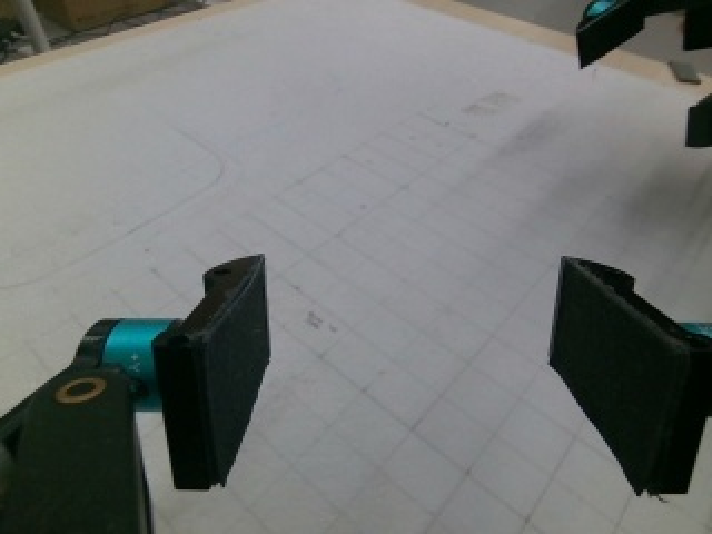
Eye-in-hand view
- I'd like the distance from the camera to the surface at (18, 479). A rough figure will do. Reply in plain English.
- The surface at (18, 479) sits about 5 cm away.
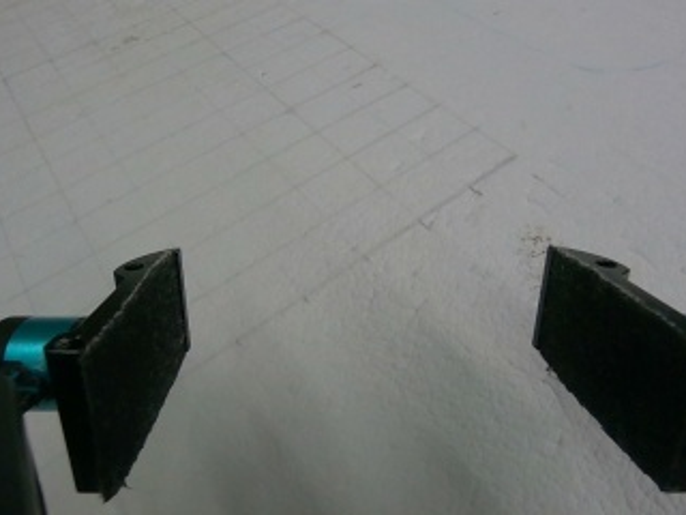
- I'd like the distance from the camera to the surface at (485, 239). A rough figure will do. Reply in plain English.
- The surface at (485, 239) sits about 15 cm away.
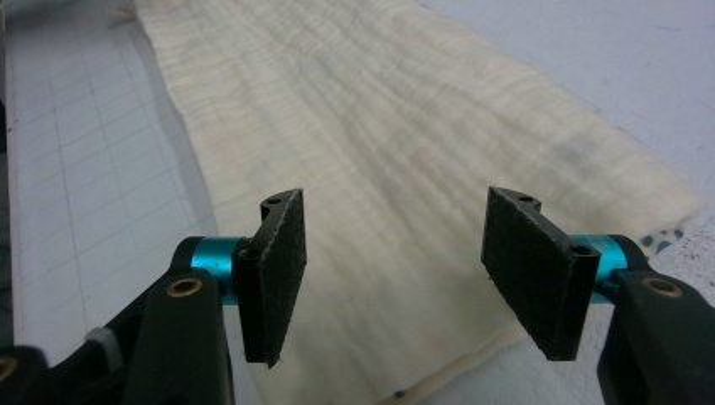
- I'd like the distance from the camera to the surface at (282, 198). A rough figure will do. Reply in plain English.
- The surface at (282, 198) sits about 9 cm away.
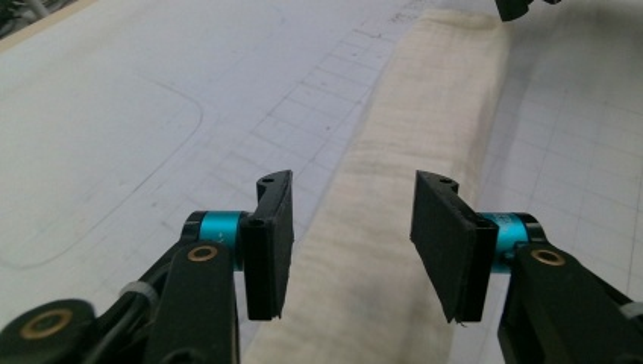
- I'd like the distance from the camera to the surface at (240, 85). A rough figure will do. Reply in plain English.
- The surface at (240, 85) sits about 25 cm away.
